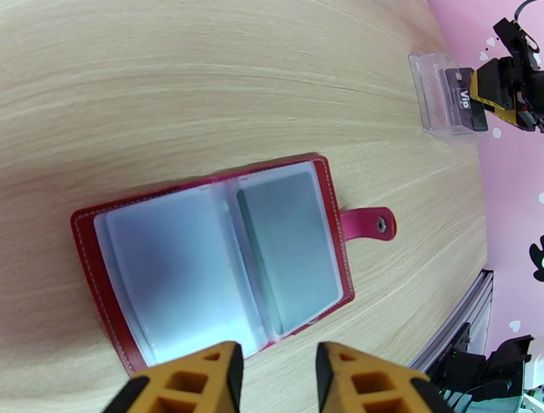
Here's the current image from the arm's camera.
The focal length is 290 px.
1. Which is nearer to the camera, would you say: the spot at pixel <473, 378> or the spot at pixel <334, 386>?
the spot at pixel <334, 386>
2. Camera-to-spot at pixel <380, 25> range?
262 millimeters
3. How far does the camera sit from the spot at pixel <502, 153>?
438 millimeters
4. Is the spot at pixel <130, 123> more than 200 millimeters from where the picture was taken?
no
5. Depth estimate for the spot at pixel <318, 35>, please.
200 millimeters
